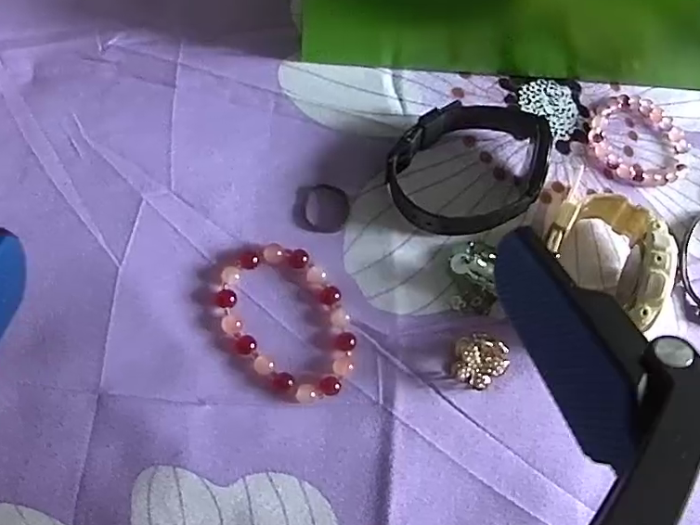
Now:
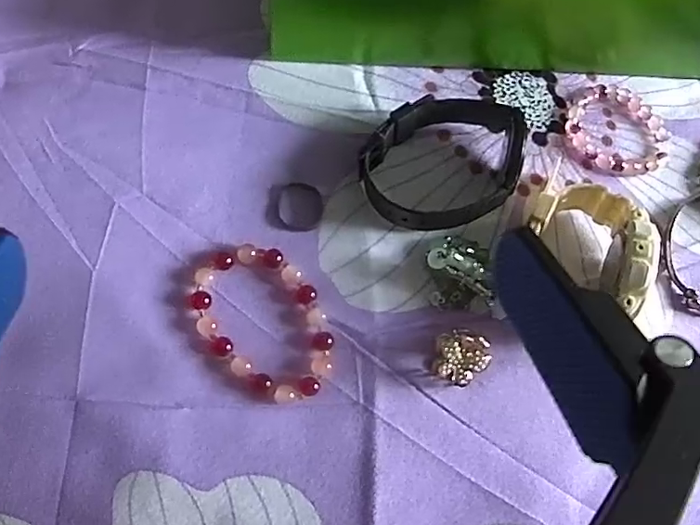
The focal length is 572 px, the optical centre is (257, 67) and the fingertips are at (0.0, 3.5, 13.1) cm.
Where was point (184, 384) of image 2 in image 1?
[207, 381]
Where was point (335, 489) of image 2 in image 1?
[351, 487]
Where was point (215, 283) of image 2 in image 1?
[240, 282]
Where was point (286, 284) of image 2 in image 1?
[311, 284]
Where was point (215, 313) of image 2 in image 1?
[240, 311]
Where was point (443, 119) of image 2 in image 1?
[469, 125]
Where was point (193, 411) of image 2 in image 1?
[214, 408]
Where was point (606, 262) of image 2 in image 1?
[624, 271]
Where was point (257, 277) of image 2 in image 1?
[282, 277]
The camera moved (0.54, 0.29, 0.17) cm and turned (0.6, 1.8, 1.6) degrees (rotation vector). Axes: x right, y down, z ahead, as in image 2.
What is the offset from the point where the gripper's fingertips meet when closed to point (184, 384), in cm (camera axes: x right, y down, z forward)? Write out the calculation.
Match in image 1: (207, 381)
Lens distortion: too large to triangulate
Estimated depth ≈ 19.1 cm
Right of the camera ≈ -2.8 cm
Down from the camera ≈ 12.0 cm
Offset = (right, down, depth) − fingertips = (-2.8, 12.0, 19.1) − (0.0, 3.5, 13.1) = (-2.8, 8.5, 6.0) cm
Between the fingers? no
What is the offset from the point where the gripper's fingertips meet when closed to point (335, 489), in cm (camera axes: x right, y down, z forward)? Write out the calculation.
Match in image 1: (351, 487)
Lens distortion: too large to triangulate
Estimated depth ≈ 16.4 cm
Right of the camera ≈ 2.8 cm
Down from the camera ≈ 15.3 cm
Offset = (right, down, depth) − fingertips = (2.8, 15.3, 16.4) − (0.0, 3.5, 13.1) = (2.8, 11.8, 3.3) cm
Between the fingers? no
